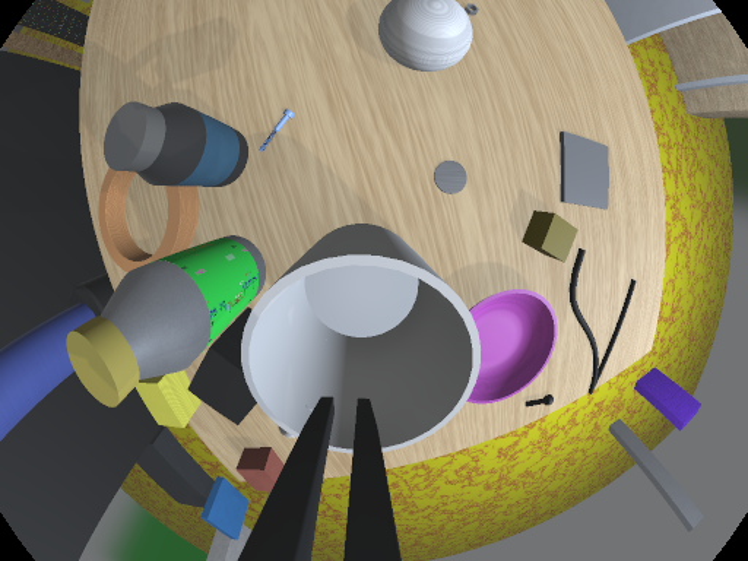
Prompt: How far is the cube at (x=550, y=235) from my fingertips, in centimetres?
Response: 16.1cm.

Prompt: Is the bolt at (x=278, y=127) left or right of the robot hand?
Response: Left.

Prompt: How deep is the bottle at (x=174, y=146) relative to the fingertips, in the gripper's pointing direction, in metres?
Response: 0.005m.

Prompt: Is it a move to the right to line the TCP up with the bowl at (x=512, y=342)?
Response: Yes.

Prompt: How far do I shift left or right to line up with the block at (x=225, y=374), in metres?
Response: 0.073m to the left.

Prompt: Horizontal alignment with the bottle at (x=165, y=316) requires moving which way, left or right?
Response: Left.

